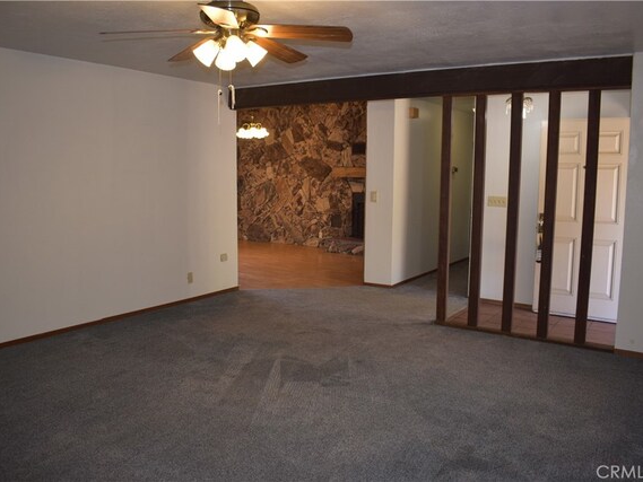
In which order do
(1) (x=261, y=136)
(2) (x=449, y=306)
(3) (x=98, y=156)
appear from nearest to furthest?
(3) (x=98, y=156), (2) (x=449, y=306), (1) (x=261, y=136)

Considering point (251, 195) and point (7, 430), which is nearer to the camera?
point (7, 430)

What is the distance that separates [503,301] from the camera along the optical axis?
4.96m

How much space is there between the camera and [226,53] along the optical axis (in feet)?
9.59

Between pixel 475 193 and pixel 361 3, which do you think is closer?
pixel 361 3

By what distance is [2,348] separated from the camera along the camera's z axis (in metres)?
4.45

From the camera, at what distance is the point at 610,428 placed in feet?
10.5

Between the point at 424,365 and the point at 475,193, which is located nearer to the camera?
the point at 424,365

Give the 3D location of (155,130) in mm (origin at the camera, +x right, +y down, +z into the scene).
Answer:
(-1579, -1053, 5556)

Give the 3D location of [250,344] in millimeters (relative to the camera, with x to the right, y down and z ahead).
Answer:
(-562, 822, 4618)

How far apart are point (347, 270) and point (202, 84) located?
3244mm

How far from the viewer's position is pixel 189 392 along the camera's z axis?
12.1 feet

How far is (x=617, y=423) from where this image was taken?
3.26 m

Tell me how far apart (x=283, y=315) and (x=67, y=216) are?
6.83 ft

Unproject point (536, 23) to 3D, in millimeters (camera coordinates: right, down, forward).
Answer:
(1272, -1292, 3460)

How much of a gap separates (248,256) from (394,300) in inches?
140

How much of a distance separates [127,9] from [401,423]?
2775 mm

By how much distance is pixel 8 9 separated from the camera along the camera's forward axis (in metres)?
3.32

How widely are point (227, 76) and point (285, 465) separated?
3967mm

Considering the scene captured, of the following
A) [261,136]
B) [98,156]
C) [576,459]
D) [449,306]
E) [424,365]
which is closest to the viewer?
[576,459]

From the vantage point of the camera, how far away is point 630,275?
432 centimetres

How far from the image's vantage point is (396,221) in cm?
685

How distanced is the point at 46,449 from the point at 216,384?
112 cm
